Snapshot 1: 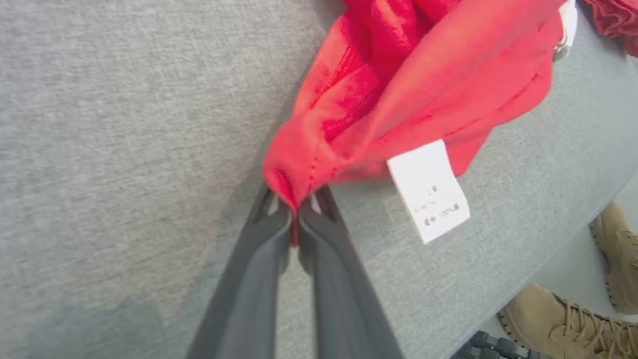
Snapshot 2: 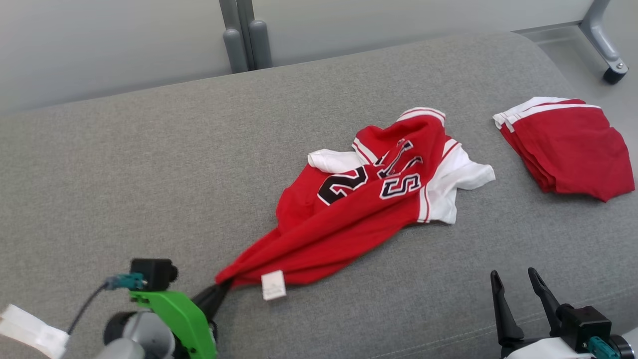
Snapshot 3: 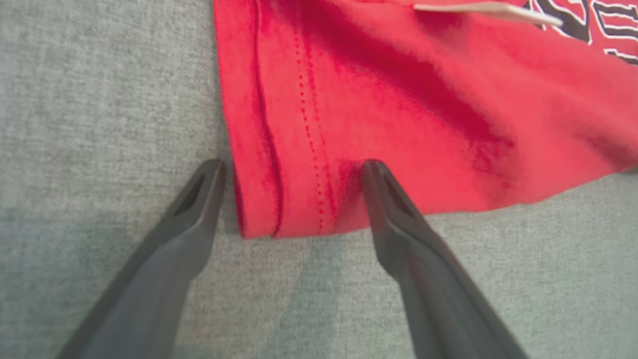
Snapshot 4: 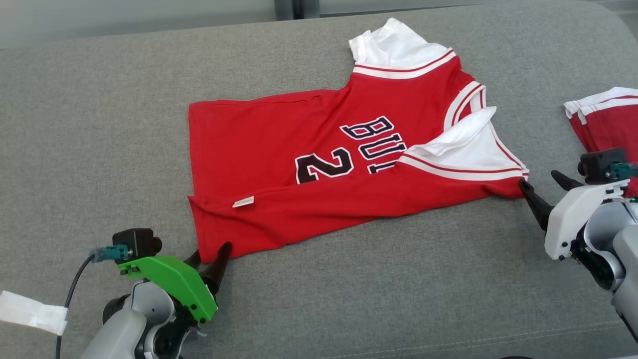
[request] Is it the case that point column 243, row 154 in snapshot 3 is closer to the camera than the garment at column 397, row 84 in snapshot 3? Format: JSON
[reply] {"value": true}
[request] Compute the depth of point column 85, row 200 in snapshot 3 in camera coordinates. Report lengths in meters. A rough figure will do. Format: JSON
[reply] {"value_m": 0.08}
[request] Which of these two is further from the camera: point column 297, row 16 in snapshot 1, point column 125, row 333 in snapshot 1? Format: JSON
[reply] {"value": "point column 297, row 16 in snapshot 1"}
